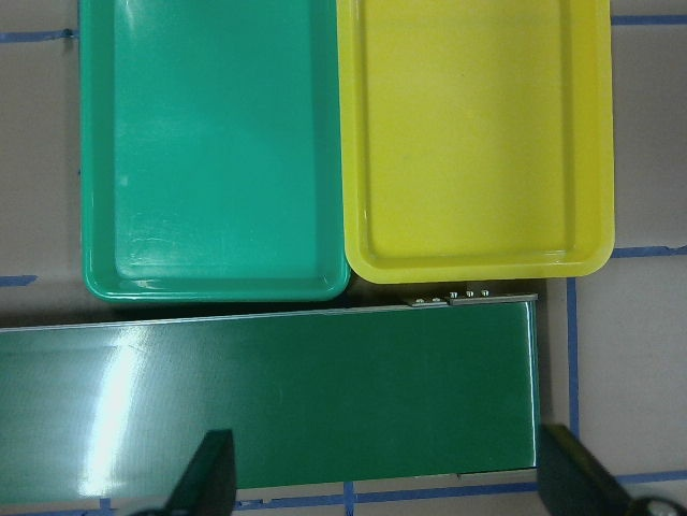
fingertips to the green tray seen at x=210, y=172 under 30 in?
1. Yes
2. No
1
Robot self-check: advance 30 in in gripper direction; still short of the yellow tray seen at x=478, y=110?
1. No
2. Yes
1
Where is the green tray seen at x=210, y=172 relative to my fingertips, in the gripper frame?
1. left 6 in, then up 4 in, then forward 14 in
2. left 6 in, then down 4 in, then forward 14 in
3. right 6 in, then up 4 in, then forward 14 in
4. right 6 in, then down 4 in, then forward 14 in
1
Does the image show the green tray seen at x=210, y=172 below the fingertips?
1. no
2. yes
1
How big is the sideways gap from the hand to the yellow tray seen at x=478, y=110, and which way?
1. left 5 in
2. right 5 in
2
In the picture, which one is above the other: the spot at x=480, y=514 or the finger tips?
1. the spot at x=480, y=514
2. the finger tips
2
